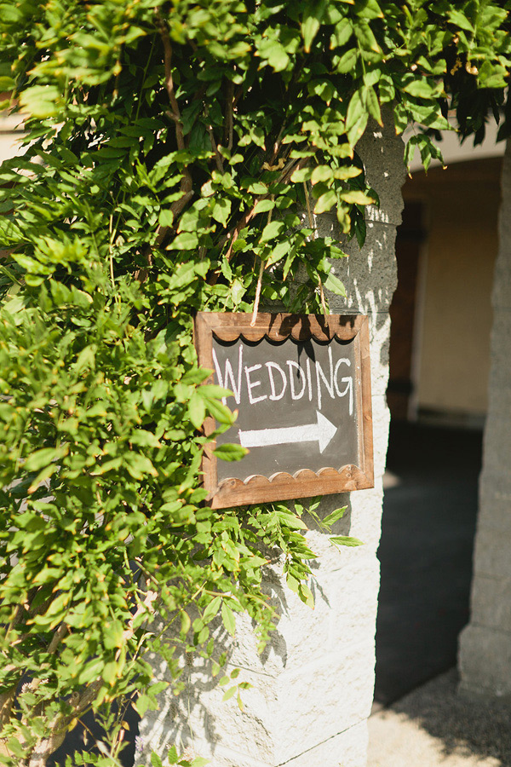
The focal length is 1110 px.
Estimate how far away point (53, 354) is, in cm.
202.8
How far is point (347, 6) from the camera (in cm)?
208.2
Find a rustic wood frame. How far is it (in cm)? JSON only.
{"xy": [303, 475], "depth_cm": 237.3}
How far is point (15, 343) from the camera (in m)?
2.008
